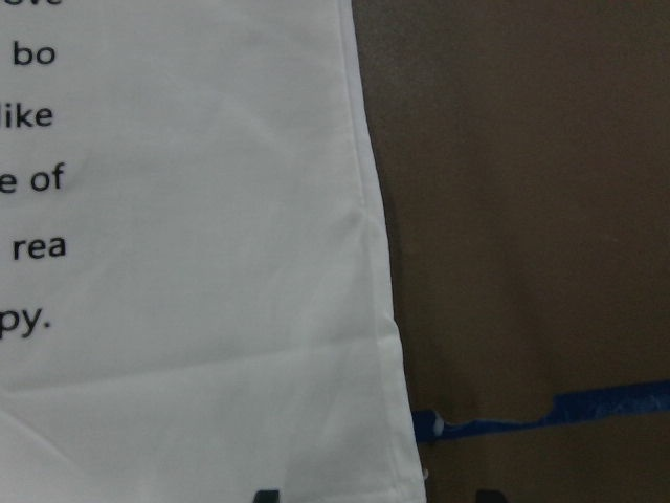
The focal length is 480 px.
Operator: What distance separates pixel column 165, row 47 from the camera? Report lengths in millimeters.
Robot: It's about 171 millimeters away.
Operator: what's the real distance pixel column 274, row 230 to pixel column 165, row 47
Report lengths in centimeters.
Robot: My estimate is 7.6 centimeters.
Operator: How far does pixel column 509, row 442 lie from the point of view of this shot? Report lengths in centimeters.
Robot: 16.1 centimeters.
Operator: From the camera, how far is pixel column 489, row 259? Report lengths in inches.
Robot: It's about 6.6 inches away.
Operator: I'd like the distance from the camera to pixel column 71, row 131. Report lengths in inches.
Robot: Looks like 6.4 inches.
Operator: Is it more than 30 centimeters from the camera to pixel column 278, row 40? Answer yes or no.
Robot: No.
